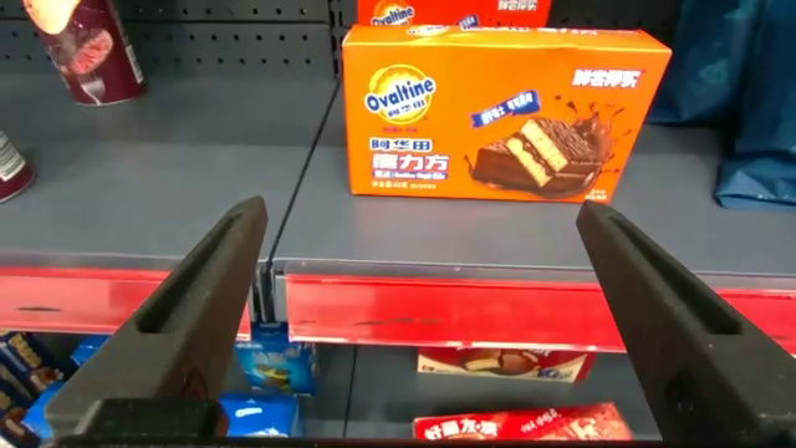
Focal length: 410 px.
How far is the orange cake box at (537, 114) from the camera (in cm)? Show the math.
Physical size ≈ 18.0 cm
Opposite edges: (346, 108), (643, 118)
Apparent size = √((643 − 346)² + (118 − 108)²) = 297 px
Depth = focal length × physical size / apparent size = 410 × 18.0 / 297 = 24.8 cm
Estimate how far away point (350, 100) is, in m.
0.248
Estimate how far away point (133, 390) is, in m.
0.063
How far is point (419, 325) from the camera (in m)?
0.240
